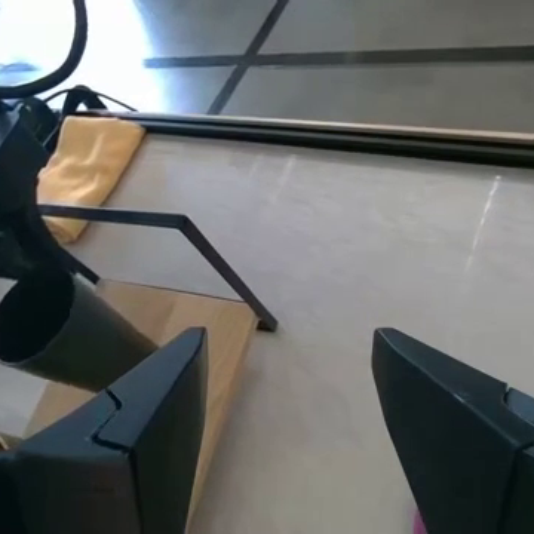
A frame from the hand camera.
How big is the gap between the gripper tips and the black cup?
=> Around 254mm
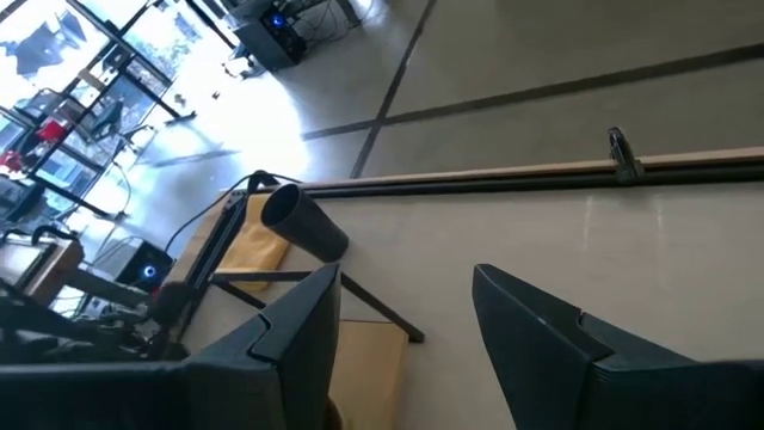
How big is the gap between the gripper tips and the black cup?
=> Around 448mm
